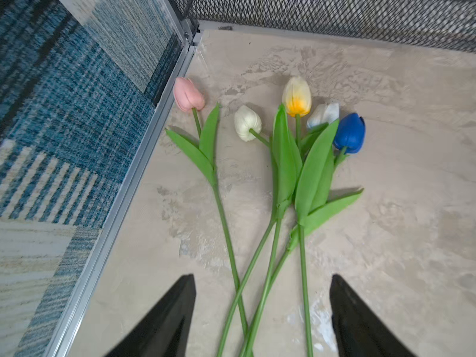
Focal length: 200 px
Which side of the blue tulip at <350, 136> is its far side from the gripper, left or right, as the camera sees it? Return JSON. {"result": "right"}
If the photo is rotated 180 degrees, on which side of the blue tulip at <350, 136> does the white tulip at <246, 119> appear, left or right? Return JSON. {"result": "right"}
